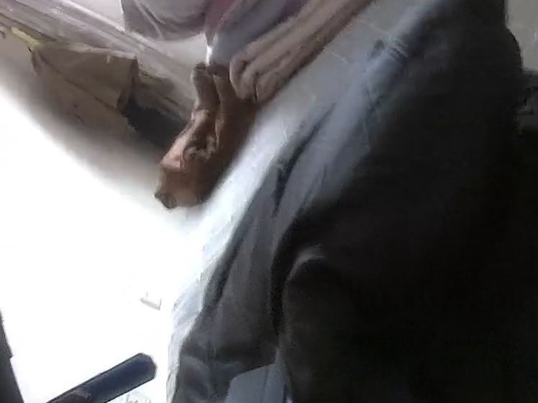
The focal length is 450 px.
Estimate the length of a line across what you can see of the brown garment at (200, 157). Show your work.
True size ≈ 32.0 cm
Edge pixels: (183, 206), (229, 78)
Size in the image = sqrt((229 - 183)^2 + (206 - 78)^2) = 136 px
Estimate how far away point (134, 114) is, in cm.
205.6
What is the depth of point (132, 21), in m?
0.778
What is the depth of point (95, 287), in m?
1.451
